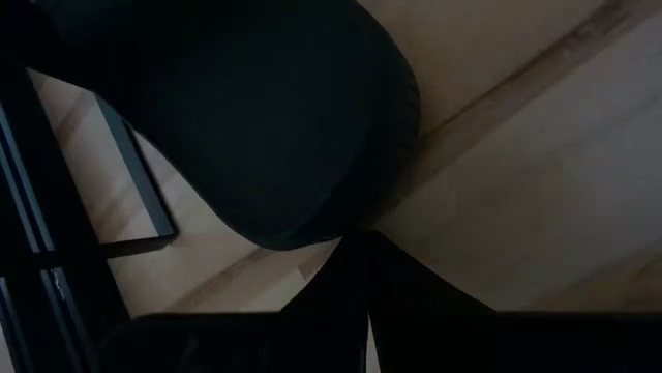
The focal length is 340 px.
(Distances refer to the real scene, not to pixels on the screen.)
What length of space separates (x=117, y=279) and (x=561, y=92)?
20.1cm

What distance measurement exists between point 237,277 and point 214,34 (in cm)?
9.0

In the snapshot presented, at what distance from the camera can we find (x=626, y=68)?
0.080 metres

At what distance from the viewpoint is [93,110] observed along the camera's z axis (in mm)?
175

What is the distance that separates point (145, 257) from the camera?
0.159 meters

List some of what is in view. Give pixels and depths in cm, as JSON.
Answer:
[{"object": "black slide", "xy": [268, 123], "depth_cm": 10.1}]

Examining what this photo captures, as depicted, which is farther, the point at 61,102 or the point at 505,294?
the point at 61,102

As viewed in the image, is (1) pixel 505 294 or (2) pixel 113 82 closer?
(1) pixel 505 294

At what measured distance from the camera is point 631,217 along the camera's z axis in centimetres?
8.0

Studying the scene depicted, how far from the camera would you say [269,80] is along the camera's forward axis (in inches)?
4.01

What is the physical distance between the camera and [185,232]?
0.481ft

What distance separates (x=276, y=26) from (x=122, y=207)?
12.3 cm

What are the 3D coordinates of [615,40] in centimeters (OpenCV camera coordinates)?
(6.9, -3.6, 8.1)

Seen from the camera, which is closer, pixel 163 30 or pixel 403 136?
pixel 403 136

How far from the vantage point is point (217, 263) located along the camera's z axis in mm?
138

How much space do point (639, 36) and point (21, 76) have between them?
0.285 metres

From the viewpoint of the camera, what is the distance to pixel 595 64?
3.24 inches

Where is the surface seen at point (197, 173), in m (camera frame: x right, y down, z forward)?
(-0.046, -0.005, 0.112)
